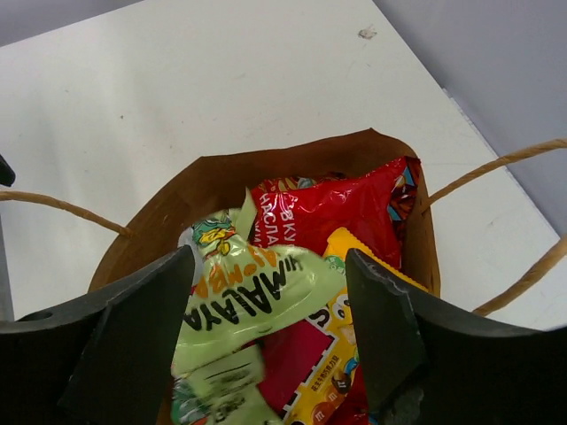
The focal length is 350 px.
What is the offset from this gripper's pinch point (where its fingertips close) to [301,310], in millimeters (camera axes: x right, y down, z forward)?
(15, 29, 21)

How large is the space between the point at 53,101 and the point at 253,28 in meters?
0.37

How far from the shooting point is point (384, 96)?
21.91 inches

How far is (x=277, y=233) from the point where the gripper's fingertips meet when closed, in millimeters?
49

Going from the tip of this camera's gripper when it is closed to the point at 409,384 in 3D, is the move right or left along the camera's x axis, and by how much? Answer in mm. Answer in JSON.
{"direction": "right", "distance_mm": 35}

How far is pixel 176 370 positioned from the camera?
0.554 ft

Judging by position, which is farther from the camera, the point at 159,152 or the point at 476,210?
the point at 159,152

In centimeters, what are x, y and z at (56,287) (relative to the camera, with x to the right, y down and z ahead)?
(-30.5, 9.3, 46.0)

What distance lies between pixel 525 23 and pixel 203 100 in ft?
1.46

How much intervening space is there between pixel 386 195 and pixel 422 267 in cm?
4.8

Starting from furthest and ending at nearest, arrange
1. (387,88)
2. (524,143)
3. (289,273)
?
1. (387,88)
2. (524,143)
3. (289,273)

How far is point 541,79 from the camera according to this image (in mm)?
409

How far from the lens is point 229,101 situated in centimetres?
56.3

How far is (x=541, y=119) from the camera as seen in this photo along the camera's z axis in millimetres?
431

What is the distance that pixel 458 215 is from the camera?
0.48 metres

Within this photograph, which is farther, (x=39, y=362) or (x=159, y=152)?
(x=159, y=152)

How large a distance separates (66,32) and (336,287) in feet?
2.42

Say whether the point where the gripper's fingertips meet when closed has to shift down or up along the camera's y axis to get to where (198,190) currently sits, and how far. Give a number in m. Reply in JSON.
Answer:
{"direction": "up", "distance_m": 0.036}

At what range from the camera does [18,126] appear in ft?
1.84

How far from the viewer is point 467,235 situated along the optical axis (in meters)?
0.47

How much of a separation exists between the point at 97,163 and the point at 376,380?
54.5 cm

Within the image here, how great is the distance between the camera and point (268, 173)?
0.24 metres

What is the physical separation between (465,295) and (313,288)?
1.144 feet

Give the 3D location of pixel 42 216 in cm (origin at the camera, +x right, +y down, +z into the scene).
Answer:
(-35.0, -0.2, 49.9)

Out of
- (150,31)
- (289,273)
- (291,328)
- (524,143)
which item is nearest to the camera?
(289,273)

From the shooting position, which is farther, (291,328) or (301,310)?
(291,328)

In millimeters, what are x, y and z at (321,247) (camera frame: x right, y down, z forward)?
(22, 18, 208)
